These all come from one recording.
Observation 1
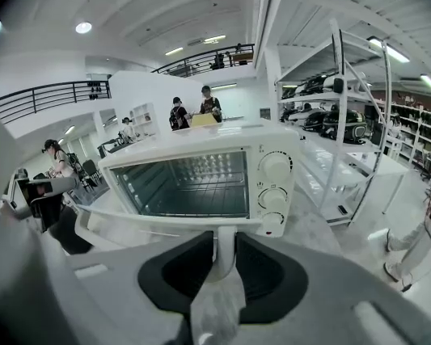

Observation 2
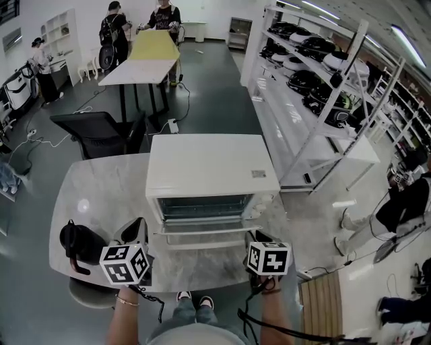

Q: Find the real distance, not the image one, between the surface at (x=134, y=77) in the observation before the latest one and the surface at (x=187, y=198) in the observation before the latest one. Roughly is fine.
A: 489 centimeters
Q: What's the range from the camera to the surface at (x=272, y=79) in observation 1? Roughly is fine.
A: 192 centimeters
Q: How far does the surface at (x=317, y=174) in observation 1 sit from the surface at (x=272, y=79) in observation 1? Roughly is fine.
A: 207 centimeters
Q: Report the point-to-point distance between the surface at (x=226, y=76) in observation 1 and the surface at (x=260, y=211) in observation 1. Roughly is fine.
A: 502 centimeters
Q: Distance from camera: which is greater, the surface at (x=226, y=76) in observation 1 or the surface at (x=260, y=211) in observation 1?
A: The surface at (x=226, y=76) in observation 1
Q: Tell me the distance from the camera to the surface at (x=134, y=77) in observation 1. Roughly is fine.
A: 306 centimeters
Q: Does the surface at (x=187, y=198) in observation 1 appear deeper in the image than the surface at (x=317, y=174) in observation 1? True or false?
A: False
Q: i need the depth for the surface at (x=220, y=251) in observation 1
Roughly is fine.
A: 10 centimeters
